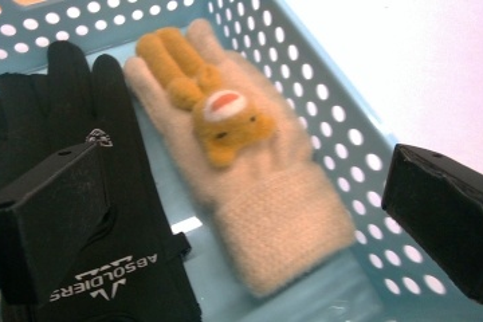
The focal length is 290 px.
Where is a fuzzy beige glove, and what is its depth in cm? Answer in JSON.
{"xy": [285, 224], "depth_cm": 15.1}
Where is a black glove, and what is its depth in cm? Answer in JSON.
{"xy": [63, 109], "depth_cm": 17.7}
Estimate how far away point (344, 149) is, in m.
0.157
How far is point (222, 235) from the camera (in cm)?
15.5
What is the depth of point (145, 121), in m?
0.213
